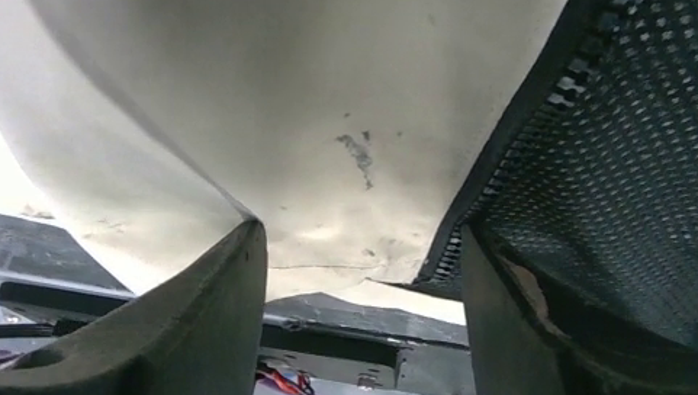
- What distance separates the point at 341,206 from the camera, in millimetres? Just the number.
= 147
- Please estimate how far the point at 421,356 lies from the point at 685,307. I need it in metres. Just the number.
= 0.146
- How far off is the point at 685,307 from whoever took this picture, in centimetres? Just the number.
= 16.7
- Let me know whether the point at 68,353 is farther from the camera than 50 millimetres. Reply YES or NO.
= YES
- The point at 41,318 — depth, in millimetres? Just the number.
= 330
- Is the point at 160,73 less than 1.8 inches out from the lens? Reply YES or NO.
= NO
